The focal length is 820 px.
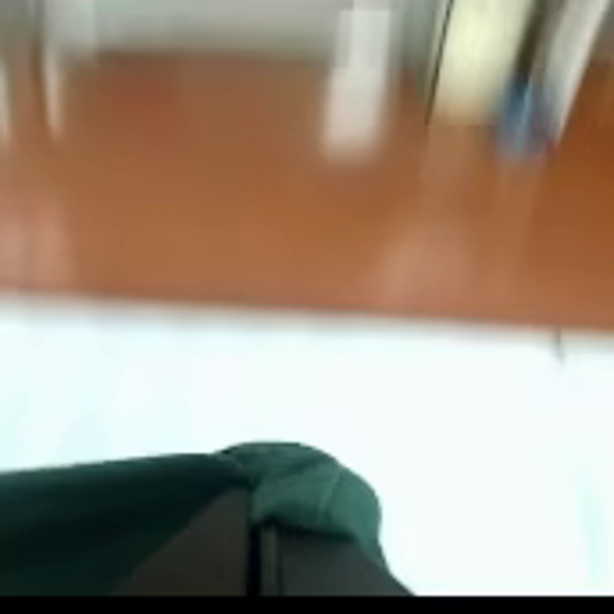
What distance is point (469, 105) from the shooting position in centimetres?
116.8

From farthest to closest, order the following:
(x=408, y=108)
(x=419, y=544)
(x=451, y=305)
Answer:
(x=408, y=108)
(x=451, y=305)
(x=419, y=544)

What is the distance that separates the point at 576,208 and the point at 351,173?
280 millimetres

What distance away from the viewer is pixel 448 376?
84.9 centimetres

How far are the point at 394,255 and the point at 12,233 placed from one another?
1.447 ft

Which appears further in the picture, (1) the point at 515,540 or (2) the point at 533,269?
(2) the point at 533,269

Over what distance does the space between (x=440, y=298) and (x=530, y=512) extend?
0.871 feet

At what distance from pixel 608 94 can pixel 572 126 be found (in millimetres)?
106

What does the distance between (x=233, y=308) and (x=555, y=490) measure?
0.37 m

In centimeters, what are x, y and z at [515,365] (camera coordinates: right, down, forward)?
(21.7, 6.2, 86.8)

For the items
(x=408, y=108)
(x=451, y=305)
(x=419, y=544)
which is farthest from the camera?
(x=408, y=108)

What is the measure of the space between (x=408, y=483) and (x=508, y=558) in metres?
0.11

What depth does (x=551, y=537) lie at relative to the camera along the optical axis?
73.6 cm

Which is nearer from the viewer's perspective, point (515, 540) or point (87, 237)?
point (515, 540)

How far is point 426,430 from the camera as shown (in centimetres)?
80.1

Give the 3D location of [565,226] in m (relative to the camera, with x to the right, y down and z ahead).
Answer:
(0.311, -0.096, 1.019)

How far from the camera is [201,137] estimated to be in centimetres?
107.3

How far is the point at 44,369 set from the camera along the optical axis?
0.81 metres

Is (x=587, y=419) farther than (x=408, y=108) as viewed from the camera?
No

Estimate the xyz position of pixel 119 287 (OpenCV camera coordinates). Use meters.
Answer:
(-0.206, -0.022, 0.888)

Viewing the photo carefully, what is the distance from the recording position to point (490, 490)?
76.3 cm

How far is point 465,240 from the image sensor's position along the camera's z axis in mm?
986

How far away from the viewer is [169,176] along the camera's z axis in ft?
3.33
